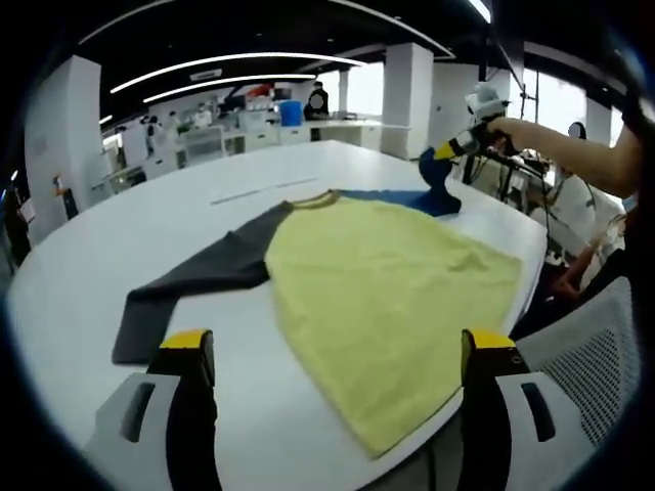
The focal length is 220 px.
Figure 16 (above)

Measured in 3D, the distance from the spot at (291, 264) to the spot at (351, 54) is 649.4 cm.
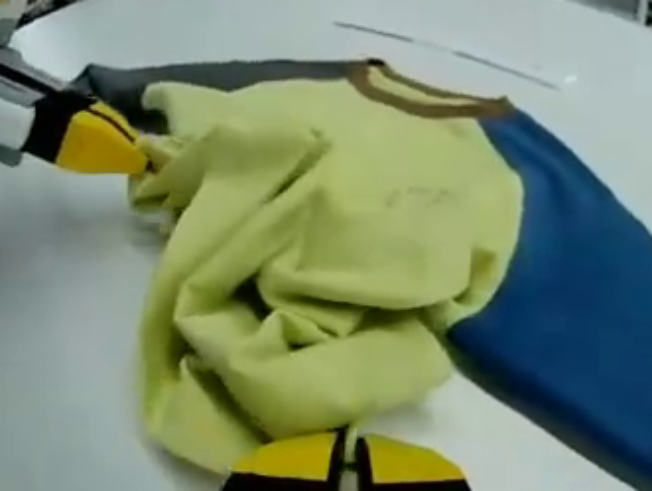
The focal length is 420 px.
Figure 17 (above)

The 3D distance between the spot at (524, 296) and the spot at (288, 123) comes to 12.9 cm.
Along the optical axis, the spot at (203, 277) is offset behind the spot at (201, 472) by 2.1 cm.
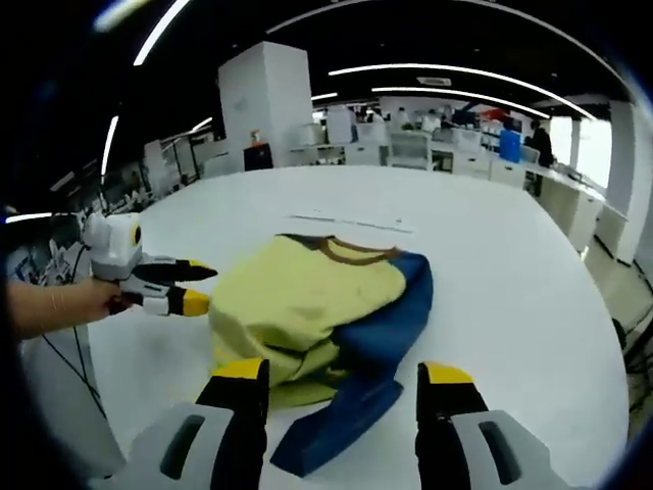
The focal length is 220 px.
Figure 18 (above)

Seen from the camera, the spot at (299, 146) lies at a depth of 252.7 cm.
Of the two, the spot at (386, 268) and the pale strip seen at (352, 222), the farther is the pale strip seen at (352, 222).
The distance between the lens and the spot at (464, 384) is 7.4 cm.
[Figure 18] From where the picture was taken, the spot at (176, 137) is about 367.4 cm away.
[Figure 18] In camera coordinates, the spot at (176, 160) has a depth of 394.9 cm.
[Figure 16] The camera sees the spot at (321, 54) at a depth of 424.2 cm.
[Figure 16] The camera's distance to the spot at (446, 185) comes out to 60.7 cm.
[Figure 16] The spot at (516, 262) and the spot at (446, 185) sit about 38.2 cm from each other.
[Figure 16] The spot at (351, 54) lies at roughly 429.0 cm from the camera.
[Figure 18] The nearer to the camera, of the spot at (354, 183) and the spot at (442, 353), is the spot at (442, 353).
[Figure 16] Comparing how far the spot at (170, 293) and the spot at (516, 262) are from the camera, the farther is the spot at (516, 262).
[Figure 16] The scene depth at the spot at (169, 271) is 26.2 cm.
